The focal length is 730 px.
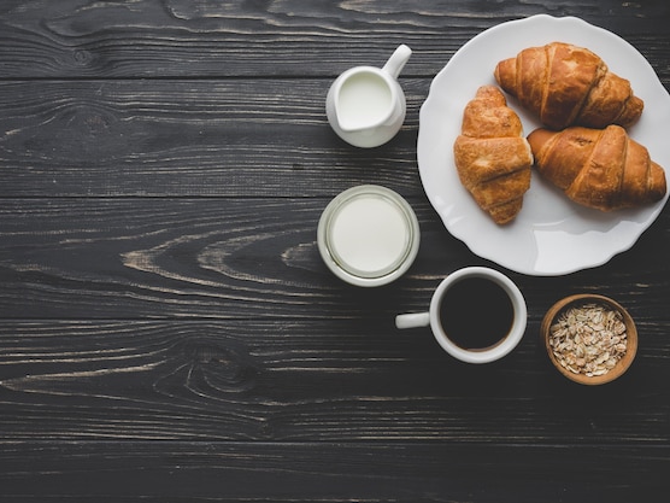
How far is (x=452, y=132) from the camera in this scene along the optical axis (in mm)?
1103

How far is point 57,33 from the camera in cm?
119

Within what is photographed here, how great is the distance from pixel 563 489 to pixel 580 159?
513 mm

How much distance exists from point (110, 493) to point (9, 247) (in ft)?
1.40

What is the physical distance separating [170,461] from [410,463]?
38 cm

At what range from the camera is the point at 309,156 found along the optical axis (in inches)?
45.9

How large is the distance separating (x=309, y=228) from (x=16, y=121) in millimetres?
509

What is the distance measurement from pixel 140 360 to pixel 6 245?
28cm

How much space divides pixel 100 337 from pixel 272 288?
0.94 feet

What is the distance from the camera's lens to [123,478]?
1163mm

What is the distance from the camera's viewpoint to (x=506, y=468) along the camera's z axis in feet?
3.80

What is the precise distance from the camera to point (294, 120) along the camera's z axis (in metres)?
1.17

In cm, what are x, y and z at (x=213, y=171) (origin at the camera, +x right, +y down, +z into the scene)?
(-19, -13, 117)

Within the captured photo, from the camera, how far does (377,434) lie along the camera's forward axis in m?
1.16

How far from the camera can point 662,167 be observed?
110 cm

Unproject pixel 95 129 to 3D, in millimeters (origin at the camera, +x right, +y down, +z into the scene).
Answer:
(-386, -196, 1178)

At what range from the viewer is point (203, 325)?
1166mm

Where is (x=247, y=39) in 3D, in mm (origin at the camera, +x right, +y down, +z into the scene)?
(-141, -341, 1178)
